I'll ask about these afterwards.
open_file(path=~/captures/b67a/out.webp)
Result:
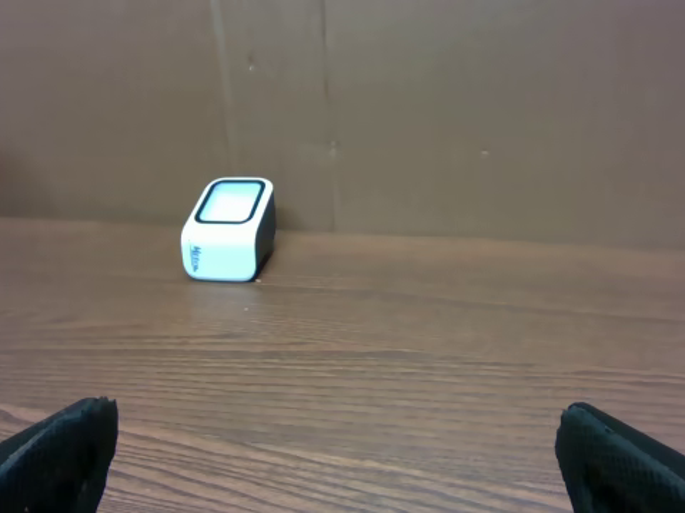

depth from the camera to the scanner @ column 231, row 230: 51.1cm
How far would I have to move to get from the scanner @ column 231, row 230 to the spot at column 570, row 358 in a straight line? 35.5cm
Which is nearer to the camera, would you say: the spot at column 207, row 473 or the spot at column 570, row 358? The spot at column 207, row 473
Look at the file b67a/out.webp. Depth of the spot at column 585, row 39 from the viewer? 49.0cm
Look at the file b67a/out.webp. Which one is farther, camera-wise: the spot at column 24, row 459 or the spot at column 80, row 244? The spot at column 80, row 244
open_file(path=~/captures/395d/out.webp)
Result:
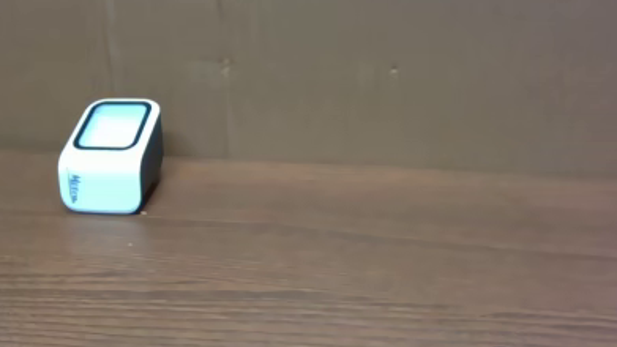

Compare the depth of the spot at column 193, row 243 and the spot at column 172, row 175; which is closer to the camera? The spot at column 193, row 243
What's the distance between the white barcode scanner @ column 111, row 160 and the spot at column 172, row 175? 11.3cm
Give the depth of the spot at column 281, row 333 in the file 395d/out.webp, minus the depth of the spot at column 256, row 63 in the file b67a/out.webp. -22.2cm
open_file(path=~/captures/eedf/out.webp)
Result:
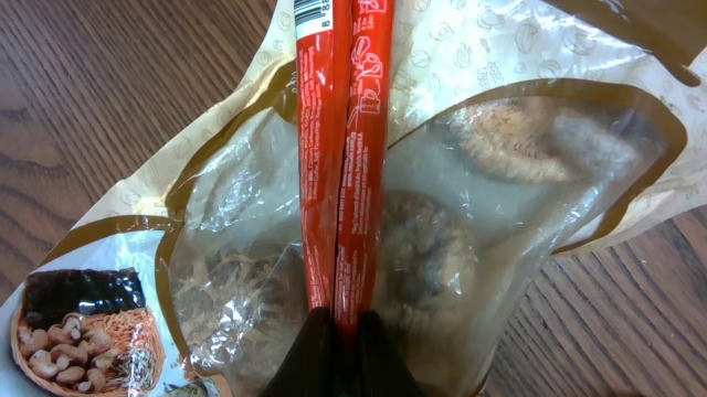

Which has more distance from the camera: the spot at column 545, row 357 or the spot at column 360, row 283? The spot at column 545, row 357
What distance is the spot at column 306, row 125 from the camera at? 9.4cm
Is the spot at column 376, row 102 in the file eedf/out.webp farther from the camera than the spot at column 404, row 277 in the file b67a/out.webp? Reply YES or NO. NO
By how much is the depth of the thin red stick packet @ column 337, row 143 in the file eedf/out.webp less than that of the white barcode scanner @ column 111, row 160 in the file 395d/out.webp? 39.5cm
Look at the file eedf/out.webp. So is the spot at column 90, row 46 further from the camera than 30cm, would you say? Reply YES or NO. NO
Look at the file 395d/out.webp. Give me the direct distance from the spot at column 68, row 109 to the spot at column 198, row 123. 18.1cm
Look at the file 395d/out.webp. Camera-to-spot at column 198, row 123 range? 63.3cm
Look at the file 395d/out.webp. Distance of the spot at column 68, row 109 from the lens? 64.5cm
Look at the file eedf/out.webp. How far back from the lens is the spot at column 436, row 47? 10.2cm
